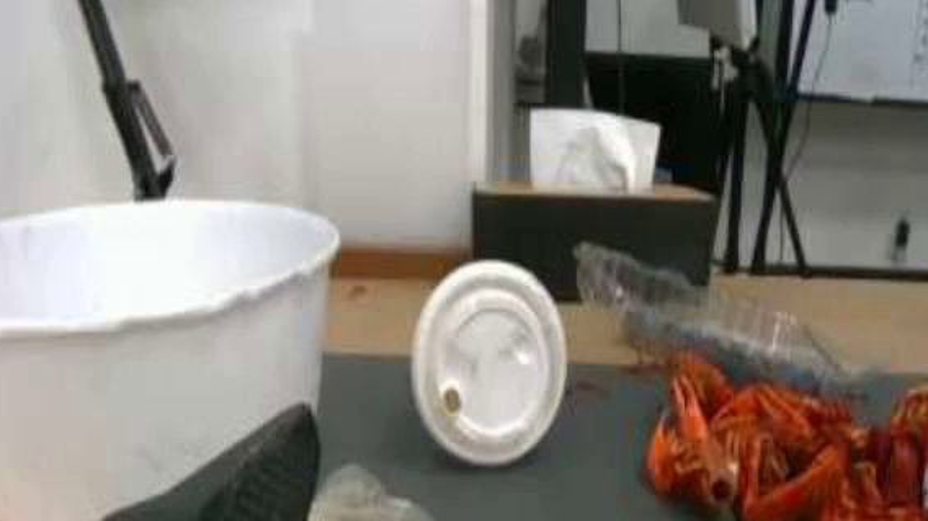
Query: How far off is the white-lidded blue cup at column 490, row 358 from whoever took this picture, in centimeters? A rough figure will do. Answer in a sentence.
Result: The white-lidded blue cup at column 490, row 358 appears at a camera distance of 45 cm.
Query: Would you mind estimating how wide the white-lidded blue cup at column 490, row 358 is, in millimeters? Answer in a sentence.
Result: The width of the white-lidded blue cup at column 490, row 358 is 90 mm.
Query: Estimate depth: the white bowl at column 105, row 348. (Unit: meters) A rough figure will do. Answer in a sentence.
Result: In camera coordinates, the white bowl at column 105, row 348 has a depth of 0.36 m.
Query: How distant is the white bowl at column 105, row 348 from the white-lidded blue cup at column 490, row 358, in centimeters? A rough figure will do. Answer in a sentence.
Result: The vector from the white-lidded blue cup at column 490, row 358 to the white bowl at column 105, row 348 has a length of 19 cm.
